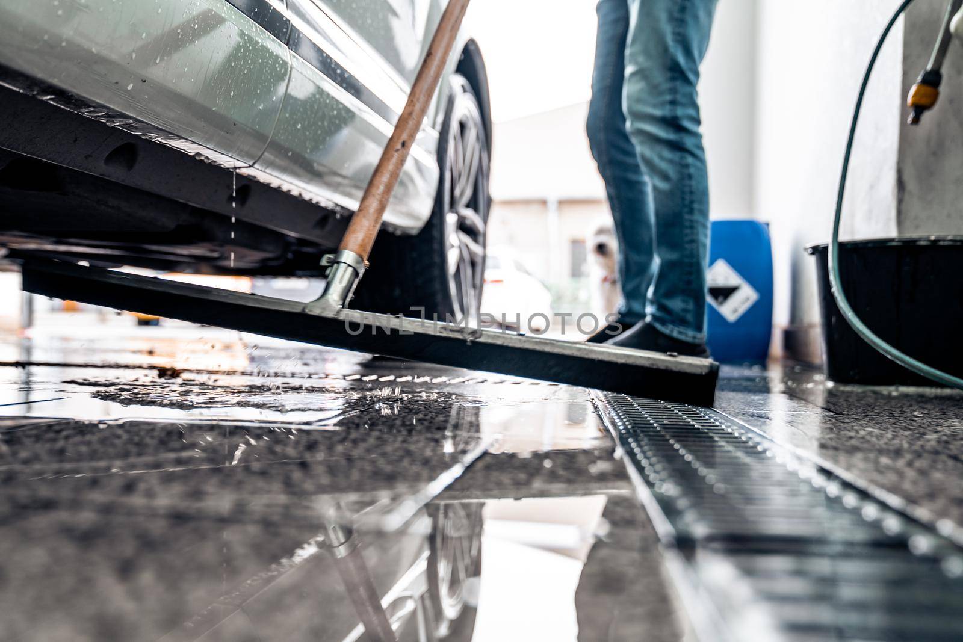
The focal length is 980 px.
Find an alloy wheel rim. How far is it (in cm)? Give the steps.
Location: (466, 210)
Endpoints: (464, 94), (464, 319)
Span in the image = 319 - 94 = 225 px
Physical span ≈ 52.7 cm
Depth = focal length × physical span / span in the image = 980 × 52.7 / 225 = 229.5 cm
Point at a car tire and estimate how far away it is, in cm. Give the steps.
Location: (445, 234)
Endpoints: (412, 314), (470, 86)
Span in the image = √((470 - 412)² + (314 - 86)²) = 235 px
Physical span ≈ 51.1 cm
Depth = focal length × physical span / span in the image = 980 × 51.1 / 235 = 213.1 cm
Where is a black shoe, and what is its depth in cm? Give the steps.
Location: (657, 342)
Endpoints: (606, 341), (708, 351)
Span in the image = √((708 - 606)² + (351 - 341)²) = 102 px
Physical span ≈ 17.7 cm
Depth = focal length × physical span / span in the image = 980 × 17.7 / 102 = 170.1 cm
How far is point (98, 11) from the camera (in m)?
1.21
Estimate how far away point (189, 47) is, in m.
1.31
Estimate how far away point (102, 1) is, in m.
1.21
